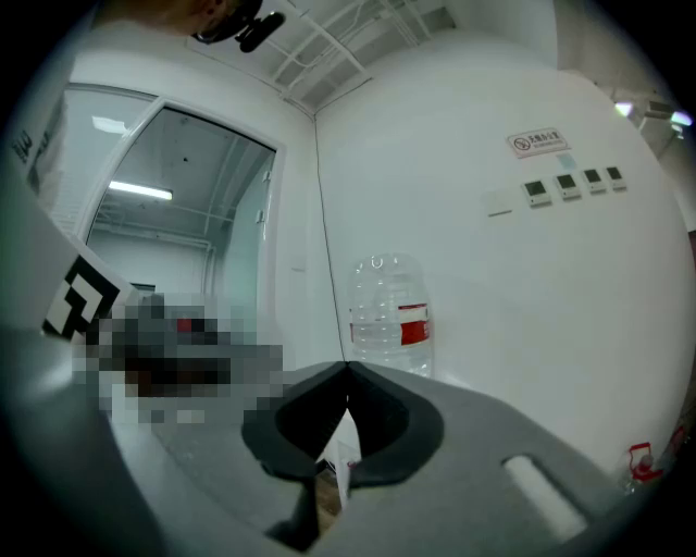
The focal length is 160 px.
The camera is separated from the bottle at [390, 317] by 419 mm.
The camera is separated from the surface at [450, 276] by 530 mm.
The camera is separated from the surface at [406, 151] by 663 mm.
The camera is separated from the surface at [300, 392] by 65 mm.
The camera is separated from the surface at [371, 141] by 800 mm.
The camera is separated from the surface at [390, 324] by 414 mm.
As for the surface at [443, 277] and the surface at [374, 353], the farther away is the surface at [443, 277].
